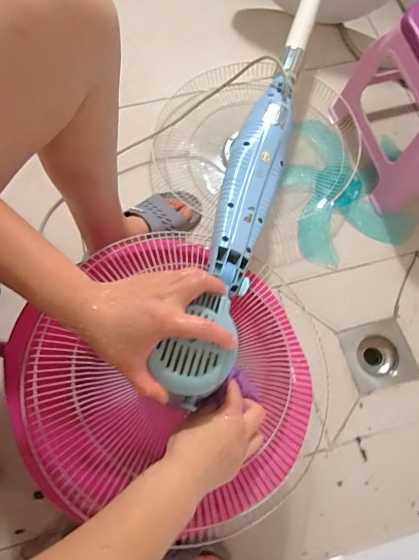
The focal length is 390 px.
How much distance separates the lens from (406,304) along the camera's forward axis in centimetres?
78.2

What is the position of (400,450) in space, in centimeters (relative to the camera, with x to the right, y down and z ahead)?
(33.7, 30.1, 69.2)

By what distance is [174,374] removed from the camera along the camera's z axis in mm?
380

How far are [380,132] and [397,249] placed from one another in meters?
0.303

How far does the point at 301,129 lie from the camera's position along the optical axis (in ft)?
2.919

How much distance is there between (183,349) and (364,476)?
1.623ft

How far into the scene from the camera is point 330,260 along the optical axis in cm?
79.7

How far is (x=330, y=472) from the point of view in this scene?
0.680 meters

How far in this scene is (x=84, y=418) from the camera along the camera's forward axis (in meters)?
0.475

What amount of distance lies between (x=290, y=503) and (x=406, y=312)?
418mm

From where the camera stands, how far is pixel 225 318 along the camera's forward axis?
411 mm

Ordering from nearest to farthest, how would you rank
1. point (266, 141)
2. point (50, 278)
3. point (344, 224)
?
point (50, 278) < point (266, 141) < point (344, 224)

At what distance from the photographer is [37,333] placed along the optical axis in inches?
20.50

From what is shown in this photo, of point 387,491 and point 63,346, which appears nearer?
point 63,346

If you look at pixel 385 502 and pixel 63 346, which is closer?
pixel 63 346

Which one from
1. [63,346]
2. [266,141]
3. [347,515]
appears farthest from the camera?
[347,515]

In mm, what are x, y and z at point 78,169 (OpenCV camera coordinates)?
(-177, -149, 532)

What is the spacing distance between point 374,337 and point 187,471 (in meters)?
0.534

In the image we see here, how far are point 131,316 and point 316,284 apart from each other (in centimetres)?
50.9

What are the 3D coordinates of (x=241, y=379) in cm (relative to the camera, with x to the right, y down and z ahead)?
(4.0, 12.5, 49.6)

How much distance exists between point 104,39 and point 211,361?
350 millimetres

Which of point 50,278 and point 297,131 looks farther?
point 297,131

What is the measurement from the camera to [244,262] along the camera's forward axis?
49.8 centimetres
